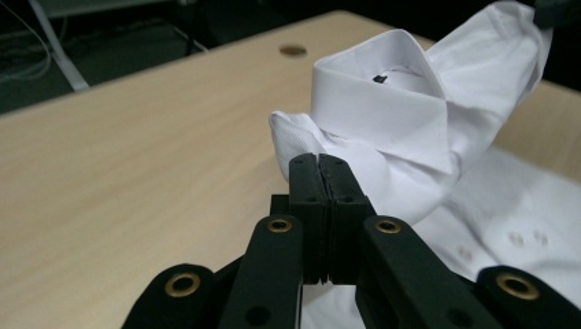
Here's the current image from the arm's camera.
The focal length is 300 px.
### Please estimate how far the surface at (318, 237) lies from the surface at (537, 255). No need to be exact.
267 mm

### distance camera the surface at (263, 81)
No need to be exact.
438 mm

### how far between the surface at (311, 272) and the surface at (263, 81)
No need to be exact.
388 mm

